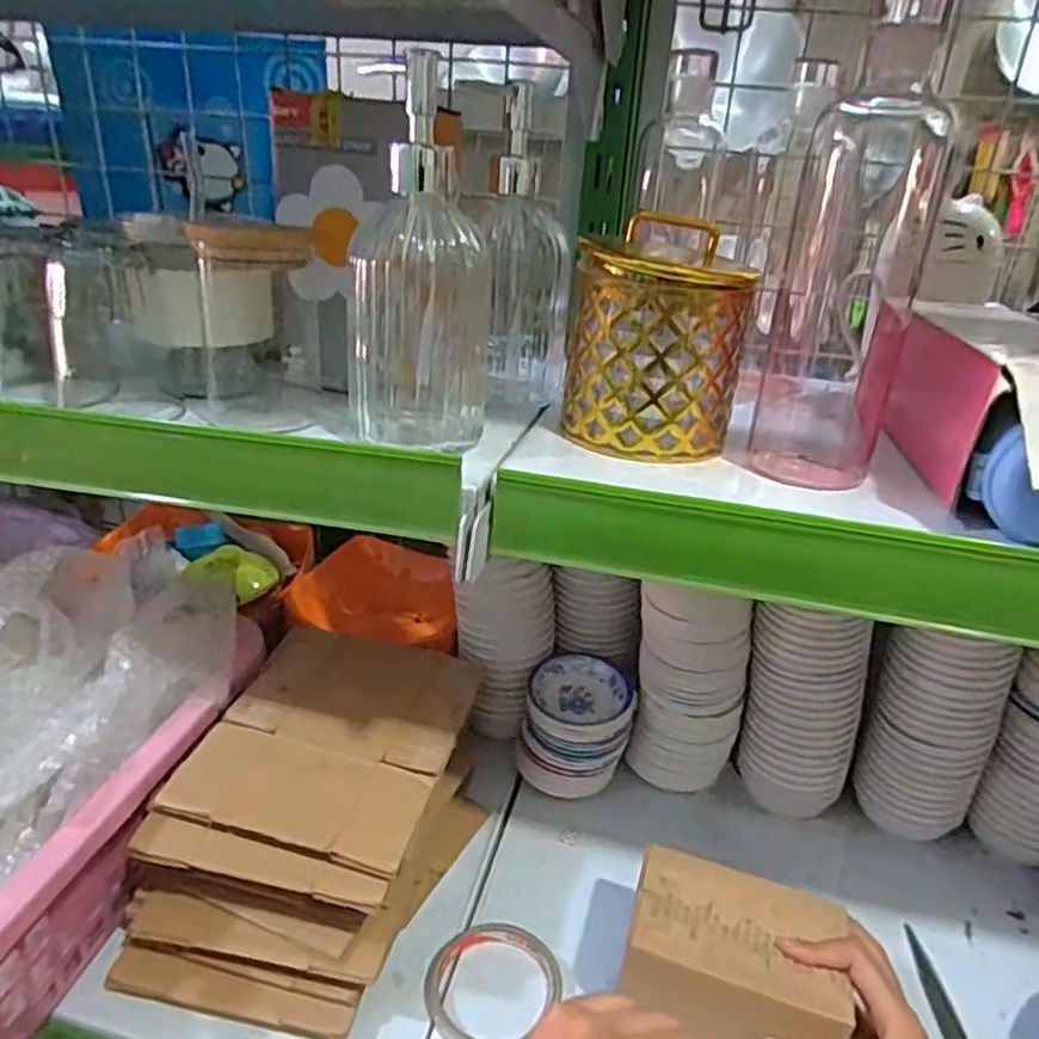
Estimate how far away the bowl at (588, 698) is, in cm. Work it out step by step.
Edges: (526, 699), (636, 699)
Actual size ≈ 9.4 cm
Apparent size = 636 - 526 = 110 px
Focal length ≈ 770 px
Depth = focal length * actual size / apparent size = 770 * 9.4 / 110 = 65.8 cm
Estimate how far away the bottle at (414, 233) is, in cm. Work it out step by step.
Edges: (427, 48), (412, 448)
Actual size ≈ 21.8 cm
Apparent size = sqrt((427 - 412)^2 + (448 - 48)^2) = 400 px
Depth = focal length * actual size / apparent size = 770 * 21.8 / 400 = 42.0 cm
